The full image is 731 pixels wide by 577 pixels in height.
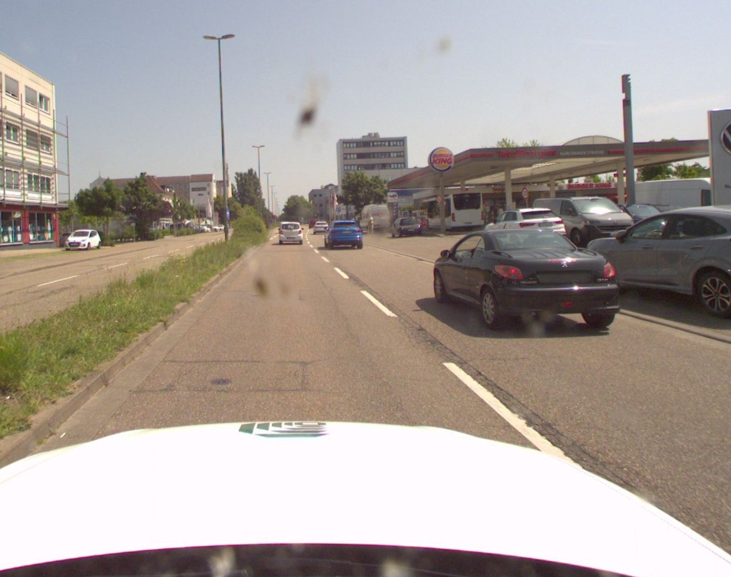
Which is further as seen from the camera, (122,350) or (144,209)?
(144,209)

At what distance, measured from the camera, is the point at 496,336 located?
7513 millimetres

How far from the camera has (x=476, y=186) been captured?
68.6 metres

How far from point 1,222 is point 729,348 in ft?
130

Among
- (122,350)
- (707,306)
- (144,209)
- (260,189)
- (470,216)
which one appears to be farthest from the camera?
(260,189)

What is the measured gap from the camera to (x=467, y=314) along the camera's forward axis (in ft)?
29.9

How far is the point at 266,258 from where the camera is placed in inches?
923

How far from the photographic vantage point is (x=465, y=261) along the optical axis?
8764 millimetres

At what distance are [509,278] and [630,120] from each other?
22807 millimetres

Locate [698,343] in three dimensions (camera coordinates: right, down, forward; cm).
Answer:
(384, 58, 727)

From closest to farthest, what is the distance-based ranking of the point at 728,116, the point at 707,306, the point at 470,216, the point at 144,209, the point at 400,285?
1. the point at 707,306
2. the point at 400,285
3. the point at 728,116
4. the point at 470,216
5. the point at 144,209

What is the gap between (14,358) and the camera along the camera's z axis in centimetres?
408

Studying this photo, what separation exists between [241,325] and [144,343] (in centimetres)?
189

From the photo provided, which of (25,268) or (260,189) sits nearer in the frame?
(25,268)

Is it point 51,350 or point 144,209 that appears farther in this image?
point 144,209

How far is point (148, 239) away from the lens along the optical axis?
173 ft

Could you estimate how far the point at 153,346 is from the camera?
647cm

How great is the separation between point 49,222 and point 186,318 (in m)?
40.5

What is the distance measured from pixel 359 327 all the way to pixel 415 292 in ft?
12.8

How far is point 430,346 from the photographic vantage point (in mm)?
6812

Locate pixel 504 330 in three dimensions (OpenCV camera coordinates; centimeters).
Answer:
(170, 50, 742)

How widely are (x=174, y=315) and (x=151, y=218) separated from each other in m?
49.5

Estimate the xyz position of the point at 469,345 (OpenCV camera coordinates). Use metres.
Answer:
(1.22, 0.68, 7.15)
